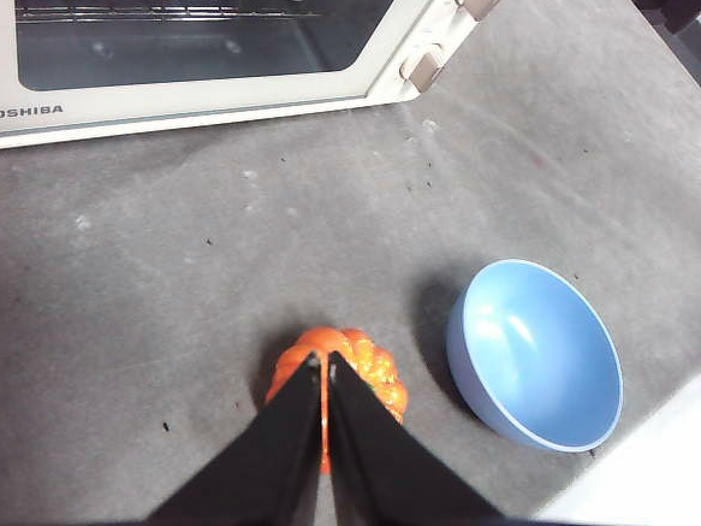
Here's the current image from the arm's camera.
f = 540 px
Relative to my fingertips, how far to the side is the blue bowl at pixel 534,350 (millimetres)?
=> Right 168 mm.
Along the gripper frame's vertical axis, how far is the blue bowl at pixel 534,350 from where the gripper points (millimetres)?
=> Down 170 mm.
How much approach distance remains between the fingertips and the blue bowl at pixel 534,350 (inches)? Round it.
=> 11 in.
